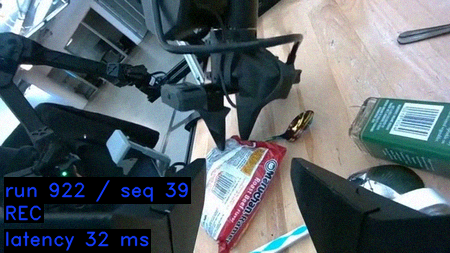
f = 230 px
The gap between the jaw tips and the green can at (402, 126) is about 5 in.
